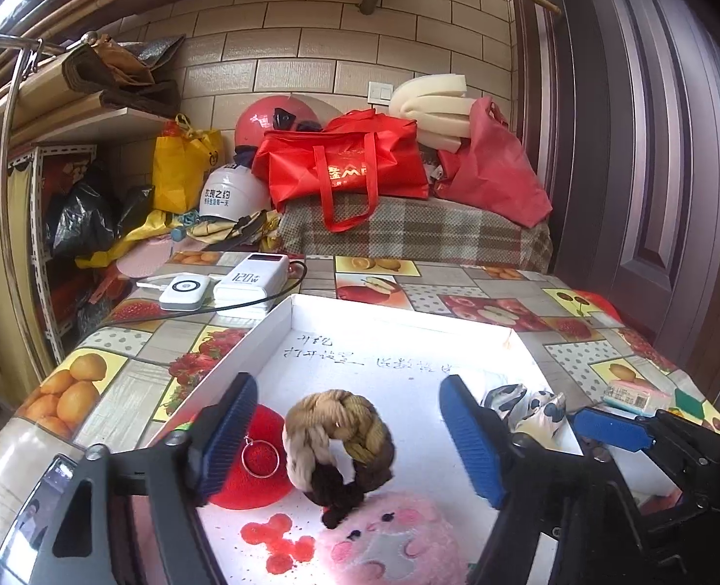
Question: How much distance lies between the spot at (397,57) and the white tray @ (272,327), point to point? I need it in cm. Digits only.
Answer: 104.2

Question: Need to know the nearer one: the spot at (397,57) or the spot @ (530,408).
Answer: spot @ (530,408)

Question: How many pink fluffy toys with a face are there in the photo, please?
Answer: Just one

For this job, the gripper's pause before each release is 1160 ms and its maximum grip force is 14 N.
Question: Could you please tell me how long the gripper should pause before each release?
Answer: The gripper should pause for 1160 ms before each release.

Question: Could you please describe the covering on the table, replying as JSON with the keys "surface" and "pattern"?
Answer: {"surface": "table covered with a printed tablecloth", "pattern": "fruit pictures in a patchwork of squares"}

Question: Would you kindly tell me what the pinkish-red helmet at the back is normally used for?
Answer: Protecting the head

